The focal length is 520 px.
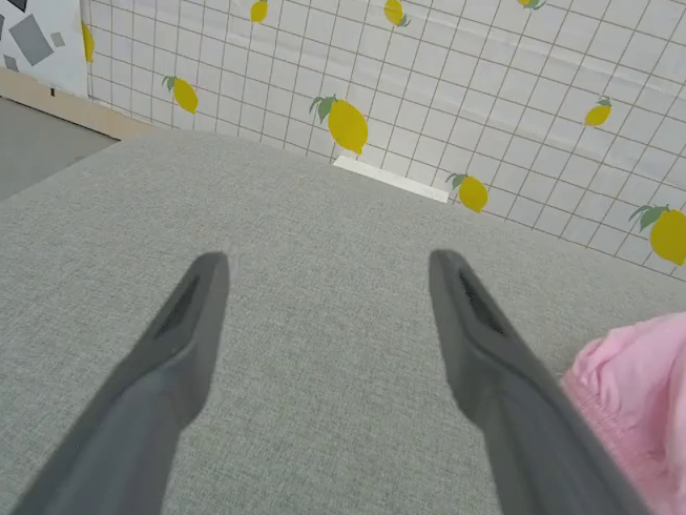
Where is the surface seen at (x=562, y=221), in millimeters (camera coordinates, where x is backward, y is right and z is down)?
(-958, 393, -67)

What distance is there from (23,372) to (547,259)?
0.357m

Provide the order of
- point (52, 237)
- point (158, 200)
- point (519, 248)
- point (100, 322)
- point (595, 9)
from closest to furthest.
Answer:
point (100, 322), point (52, 237), point (158, 200), point (519, 248), point (595, 9)

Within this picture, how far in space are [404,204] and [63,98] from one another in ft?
3.365

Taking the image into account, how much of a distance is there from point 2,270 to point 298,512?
0.666 ft

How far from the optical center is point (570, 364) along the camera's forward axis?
29.6 centimetres

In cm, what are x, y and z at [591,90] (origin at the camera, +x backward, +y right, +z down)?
(-83.5, 39.4, -26.6)

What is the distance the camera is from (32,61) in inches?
42.90

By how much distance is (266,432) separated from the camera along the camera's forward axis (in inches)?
8.92

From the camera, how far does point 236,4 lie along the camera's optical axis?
35.69 inches

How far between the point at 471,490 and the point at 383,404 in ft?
0.171

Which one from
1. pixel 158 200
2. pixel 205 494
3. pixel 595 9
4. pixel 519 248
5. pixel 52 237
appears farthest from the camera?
pixel 595 9

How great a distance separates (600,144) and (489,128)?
179 mm

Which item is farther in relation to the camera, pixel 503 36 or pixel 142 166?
pixel 503 36

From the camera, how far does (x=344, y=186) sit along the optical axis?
439 millimetres

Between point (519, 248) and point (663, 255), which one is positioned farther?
point (663, 255)

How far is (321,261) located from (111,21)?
925mm

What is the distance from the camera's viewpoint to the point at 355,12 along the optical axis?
2.829 ft

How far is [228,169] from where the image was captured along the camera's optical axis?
1.379 feet

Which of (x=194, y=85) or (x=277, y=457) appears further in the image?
(x=194, y=85)

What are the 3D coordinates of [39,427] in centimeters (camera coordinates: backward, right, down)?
(-20.4, -12.4, 6.9)

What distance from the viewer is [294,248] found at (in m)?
0.342

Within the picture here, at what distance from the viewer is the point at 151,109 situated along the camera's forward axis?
1074 millimetres
